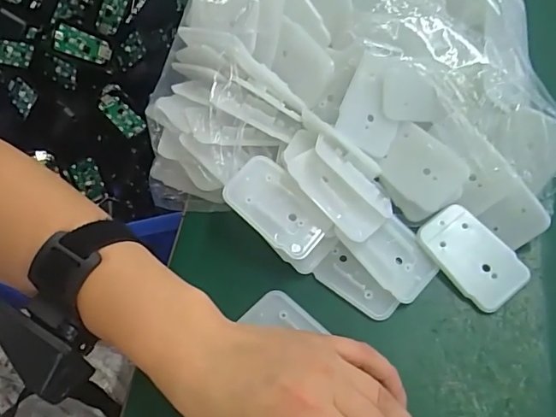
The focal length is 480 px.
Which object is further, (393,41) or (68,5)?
(68,5)

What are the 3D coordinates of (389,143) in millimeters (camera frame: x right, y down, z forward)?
(78, -45, 333)

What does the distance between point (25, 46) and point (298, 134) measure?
1.460 feet

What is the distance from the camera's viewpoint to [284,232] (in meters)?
0.310

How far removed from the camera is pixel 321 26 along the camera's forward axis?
35.0 cm

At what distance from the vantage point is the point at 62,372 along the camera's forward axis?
0.849ft

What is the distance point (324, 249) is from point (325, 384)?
0.359ft

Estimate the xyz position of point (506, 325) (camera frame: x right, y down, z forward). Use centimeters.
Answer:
(14.2, 7.2, 29.7)

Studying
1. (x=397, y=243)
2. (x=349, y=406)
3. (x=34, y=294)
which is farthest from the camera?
(x=397, y=243)

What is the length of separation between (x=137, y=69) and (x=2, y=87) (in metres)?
0.175

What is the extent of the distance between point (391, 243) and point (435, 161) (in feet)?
0.209

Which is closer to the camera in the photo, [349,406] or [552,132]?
[349,406]

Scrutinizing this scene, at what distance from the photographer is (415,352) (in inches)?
11.65

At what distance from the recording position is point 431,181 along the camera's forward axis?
0.324 m

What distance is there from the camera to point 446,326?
302mm

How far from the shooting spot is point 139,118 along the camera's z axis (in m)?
0.599

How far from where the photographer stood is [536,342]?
0.291m

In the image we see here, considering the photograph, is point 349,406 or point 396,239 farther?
point 396,239

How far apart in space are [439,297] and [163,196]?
0.213 meters

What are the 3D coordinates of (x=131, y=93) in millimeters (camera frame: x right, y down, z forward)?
(-187, -147, 611)

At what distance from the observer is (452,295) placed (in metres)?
0.311

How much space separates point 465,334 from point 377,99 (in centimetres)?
16.4

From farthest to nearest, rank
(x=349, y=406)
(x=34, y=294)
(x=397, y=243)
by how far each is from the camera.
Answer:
(x=397, y=243) → (x=34, y=294) → (x=349, y=406)
